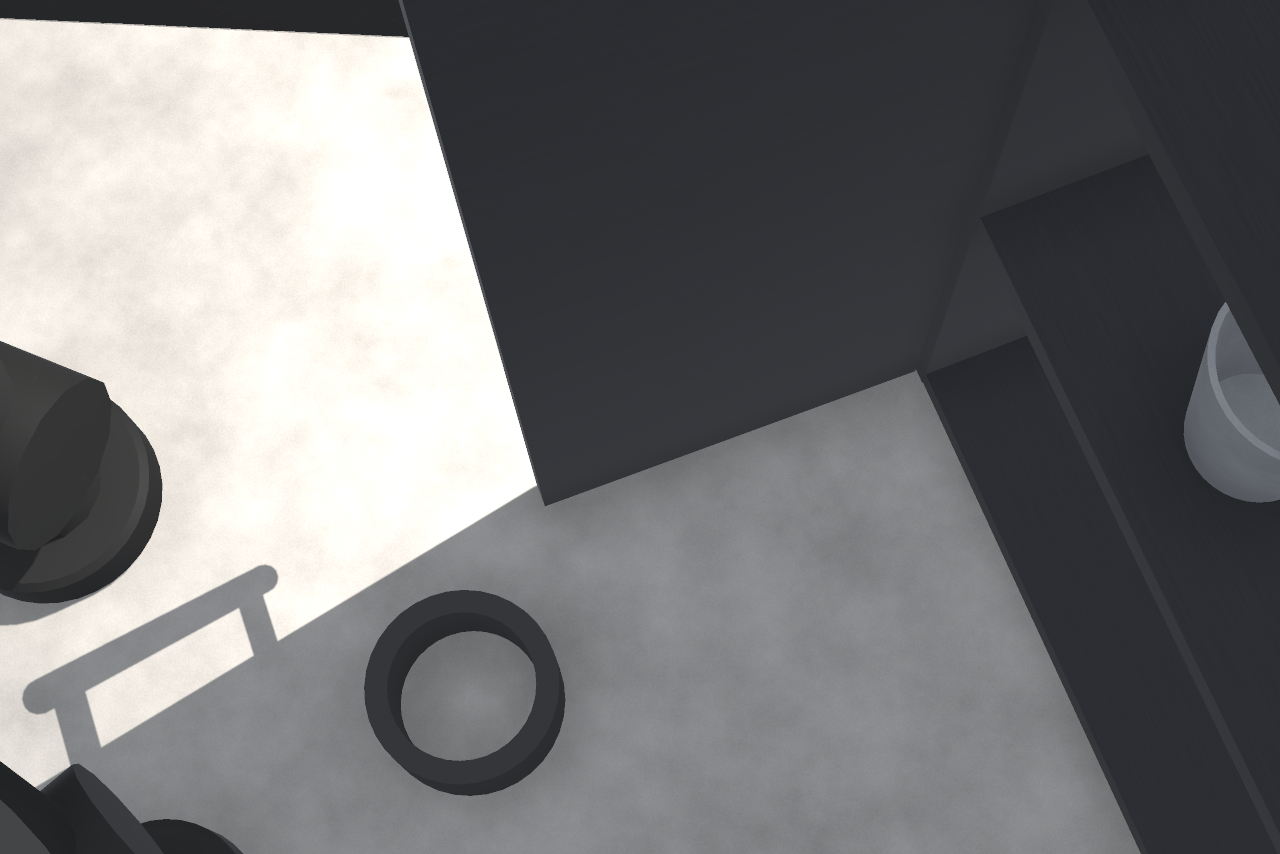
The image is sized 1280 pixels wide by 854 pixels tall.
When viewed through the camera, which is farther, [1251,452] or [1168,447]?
[1168,447]

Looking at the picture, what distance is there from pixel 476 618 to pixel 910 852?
0.255 m

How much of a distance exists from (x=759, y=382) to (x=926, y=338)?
10.3cm

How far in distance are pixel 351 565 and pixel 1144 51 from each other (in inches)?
21.93

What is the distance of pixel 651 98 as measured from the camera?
650 mm

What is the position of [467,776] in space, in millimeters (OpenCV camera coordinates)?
(-86, 175, 964)

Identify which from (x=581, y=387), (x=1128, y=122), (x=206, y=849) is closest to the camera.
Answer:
(x=1128, y=122)

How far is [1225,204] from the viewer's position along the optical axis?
62.6 centimetres

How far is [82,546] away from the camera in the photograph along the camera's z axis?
102.0cm

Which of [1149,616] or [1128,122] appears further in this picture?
[1149,616]

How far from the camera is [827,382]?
3.378 feet

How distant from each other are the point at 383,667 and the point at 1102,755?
0.372 m

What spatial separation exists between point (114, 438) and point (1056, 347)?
0.507m

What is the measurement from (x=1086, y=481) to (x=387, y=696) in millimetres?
389

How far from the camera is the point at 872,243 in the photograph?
0.858 metres

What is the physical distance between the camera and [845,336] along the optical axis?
3.174ft

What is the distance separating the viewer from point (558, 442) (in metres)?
0.958

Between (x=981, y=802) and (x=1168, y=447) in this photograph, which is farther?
(x=981, y=802)

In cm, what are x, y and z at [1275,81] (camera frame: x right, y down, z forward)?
(21.1, -11.5, 63.9)

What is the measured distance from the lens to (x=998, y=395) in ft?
3.456

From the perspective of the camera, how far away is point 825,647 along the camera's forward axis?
3.371ft

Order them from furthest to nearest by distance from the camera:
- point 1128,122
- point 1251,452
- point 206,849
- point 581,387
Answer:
point 206,849 > point 581,387 > point 1128,122 > point 1251,452

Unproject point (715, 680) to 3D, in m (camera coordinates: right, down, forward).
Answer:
(0.040, 0.135, 1.024)
